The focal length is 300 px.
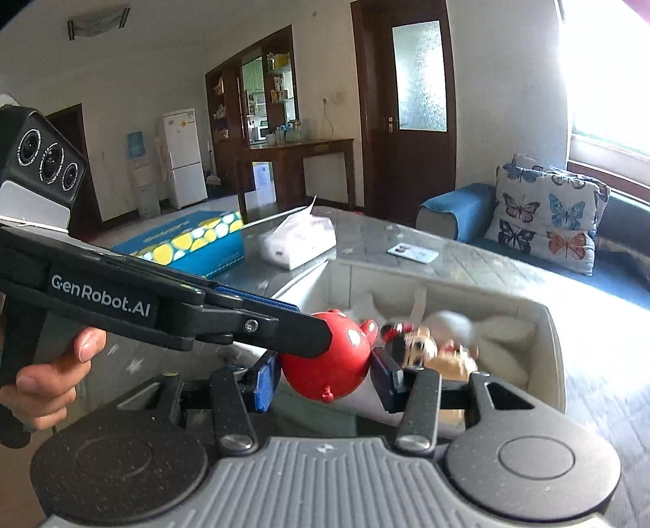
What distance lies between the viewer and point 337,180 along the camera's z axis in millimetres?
2746

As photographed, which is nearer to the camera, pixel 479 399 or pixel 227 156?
pixel 479 399

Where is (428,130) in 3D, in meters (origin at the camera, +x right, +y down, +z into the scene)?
(0.847, -1.233, 2.153)

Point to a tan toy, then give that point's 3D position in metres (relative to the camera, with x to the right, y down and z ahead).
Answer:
[451,364], at (0.100, 0.066, 0.218)

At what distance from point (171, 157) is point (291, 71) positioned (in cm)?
204.6

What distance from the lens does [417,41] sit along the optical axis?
178.8 centimetres

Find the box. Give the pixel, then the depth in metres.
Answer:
(549, 337), 0.231 metres

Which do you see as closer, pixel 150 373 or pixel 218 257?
pixel 150 373

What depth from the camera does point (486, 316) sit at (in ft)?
1.002

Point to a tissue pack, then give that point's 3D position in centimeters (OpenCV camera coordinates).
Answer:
[299, 243], at (-4.5, -6.5, 52.1)

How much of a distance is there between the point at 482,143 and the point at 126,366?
82.38 inches

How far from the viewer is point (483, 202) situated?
136.4cm

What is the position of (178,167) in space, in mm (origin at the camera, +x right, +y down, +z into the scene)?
(-2073, -1600, 3715)

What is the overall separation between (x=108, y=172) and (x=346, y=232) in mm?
4525

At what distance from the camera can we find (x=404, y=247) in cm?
57.3

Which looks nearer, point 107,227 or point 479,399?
point 479,399

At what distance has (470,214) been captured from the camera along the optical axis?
127.7 cm

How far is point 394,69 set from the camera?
2.061 metres

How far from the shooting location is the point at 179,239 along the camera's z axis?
17.46 inches

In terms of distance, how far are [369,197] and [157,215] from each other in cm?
321.0
